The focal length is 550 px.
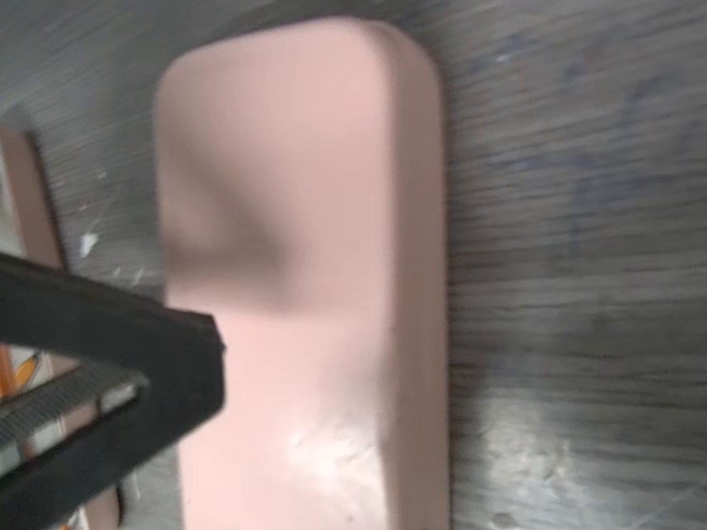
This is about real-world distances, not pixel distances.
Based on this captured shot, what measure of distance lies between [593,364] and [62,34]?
0.695 feet

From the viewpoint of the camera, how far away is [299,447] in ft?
0.408

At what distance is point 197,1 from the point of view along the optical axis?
166 millimetres

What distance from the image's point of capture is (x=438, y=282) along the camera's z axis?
0.410 ft

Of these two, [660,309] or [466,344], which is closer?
[660,309]

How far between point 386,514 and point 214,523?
0.054 meters

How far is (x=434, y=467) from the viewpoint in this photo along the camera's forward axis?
127 mm

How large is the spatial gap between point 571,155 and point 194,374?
0.084 meters

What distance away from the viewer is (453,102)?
0.125 meters

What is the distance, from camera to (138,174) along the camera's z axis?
19.4 centimetres

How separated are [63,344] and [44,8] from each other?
0.181m

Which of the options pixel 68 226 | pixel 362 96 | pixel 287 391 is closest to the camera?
pixel 362 96

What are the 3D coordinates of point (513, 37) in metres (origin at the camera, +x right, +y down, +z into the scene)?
(0.034, -0.045, 0.116)

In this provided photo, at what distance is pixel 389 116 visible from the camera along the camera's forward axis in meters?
0.103

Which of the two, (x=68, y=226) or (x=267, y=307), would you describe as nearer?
(x=267, y=307)

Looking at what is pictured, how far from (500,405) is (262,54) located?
91mm

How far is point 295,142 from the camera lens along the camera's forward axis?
0.114 m

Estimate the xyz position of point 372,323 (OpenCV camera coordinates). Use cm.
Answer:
(0.4, 1.0, 10.9)

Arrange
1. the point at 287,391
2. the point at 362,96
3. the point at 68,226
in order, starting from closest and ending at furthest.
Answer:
the point at 362,96, the point at 287,391, the point at 68,226

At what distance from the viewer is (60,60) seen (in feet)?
0.695

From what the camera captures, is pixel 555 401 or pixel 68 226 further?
pixel 68 226

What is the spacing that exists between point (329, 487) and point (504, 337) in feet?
0.163

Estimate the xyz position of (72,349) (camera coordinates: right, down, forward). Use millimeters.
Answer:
(-44, 12, 87)
